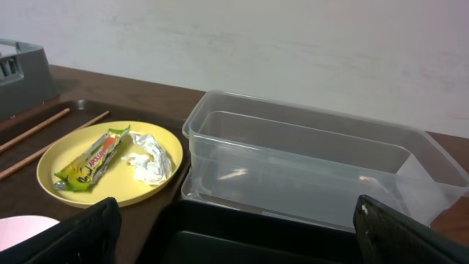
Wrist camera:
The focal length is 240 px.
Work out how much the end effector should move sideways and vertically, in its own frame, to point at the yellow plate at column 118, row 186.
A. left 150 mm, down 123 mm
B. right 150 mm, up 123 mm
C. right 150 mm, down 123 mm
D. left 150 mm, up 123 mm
A.
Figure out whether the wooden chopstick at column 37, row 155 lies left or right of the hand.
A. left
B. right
A.
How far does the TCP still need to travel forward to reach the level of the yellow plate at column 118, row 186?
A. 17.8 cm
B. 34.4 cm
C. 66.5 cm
A.
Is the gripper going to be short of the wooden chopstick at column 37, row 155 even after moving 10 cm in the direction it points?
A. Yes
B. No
A.
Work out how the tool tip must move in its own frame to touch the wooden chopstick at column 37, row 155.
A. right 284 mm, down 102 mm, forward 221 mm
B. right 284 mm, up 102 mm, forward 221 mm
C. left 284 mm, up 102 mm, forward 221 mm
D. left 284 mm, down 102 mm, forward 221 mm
D.
